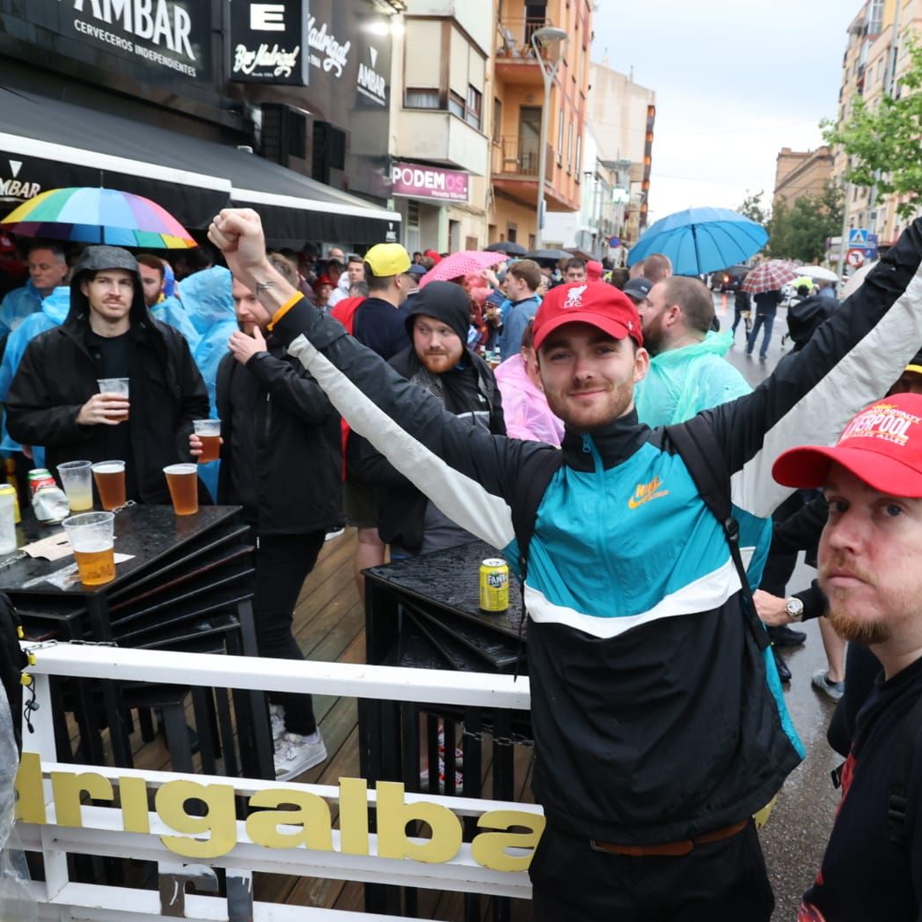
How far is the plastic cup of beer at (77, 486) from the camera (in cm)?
317.8
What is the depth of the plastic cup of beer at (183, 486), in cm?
321.7
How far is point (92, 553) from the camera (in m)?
2.54
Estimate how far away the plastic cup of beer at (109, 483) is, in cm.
324.8
